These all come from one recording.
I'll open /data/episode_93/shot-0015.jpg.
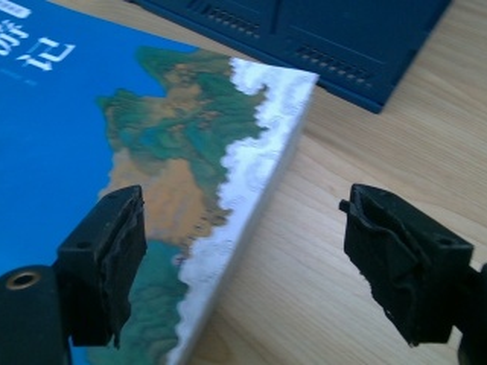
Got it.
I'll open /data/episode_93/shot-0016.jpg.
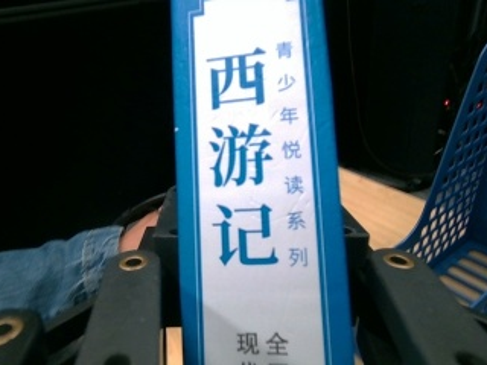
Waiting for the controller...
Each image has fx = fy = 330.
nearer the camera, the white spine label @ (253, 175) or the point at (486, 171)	The white spine label @ (253, 175).
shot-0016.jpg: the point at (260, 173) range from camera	6.9 centimeters.
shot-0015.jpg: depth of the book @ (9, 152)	16.3 centimeters.
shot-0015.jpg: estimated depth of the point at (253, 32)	22.2 centimeters.
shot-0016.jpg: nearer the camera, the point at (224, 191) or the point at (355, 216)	The point at (224, 191).
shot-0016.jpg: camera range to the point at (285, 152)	6.8 centimeters.
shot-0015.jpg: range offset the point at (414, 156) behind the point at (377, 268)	12.0 centimeters.
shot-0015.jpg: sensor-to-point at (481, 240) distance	18.0 centimeters.
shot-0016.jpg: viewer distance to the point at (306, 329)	6.5 centimeters.
